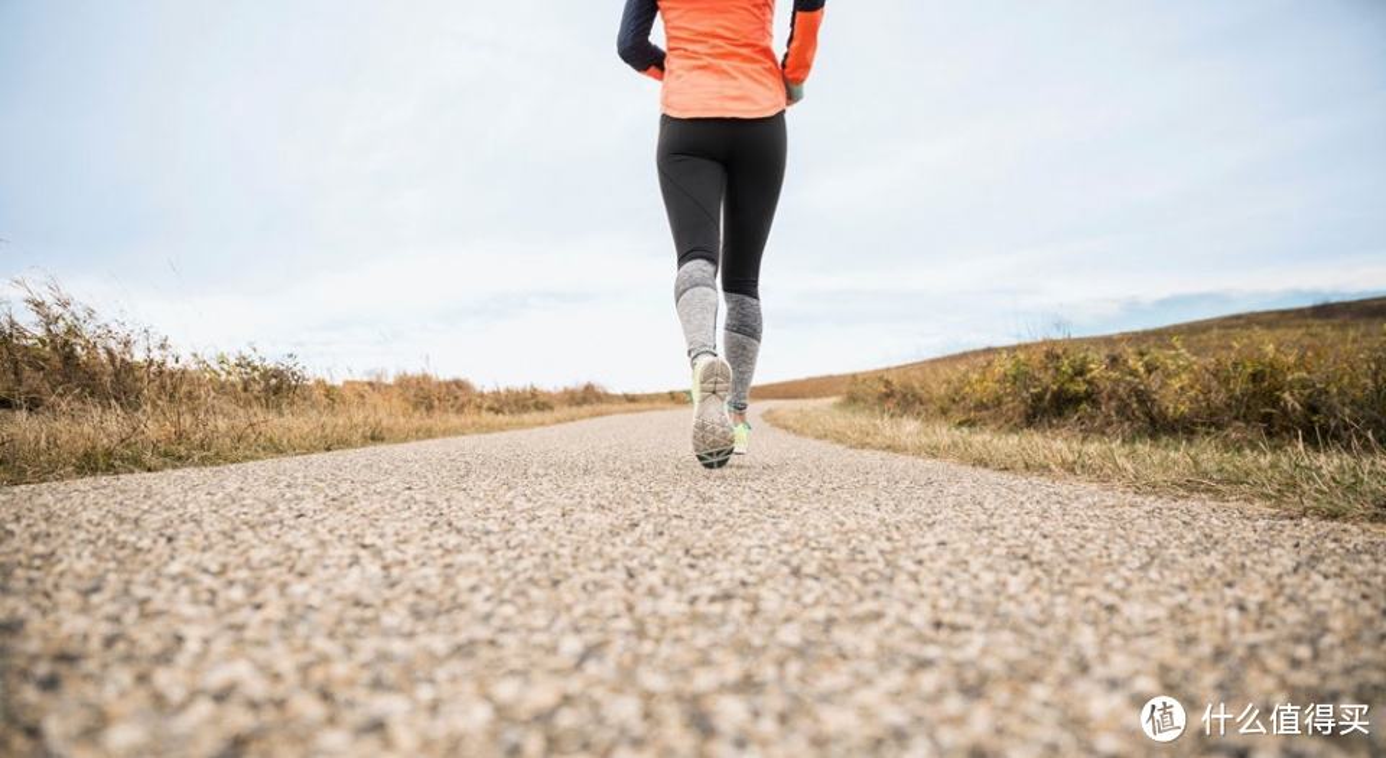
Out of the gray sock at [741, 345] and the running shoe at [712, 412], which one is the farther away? Farther: the gray sock
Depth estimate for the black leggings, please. 6.7 feet.
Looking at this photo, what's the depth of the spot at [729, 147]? It's roughly 6.4 feet from the lens.
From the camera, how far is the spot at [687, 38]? Estimated at 6.5 feet.
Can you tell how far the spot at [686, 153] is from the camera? The depth is 6.4 feet.
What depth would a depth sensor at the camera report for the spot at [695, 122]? It's 6.3 feet away.
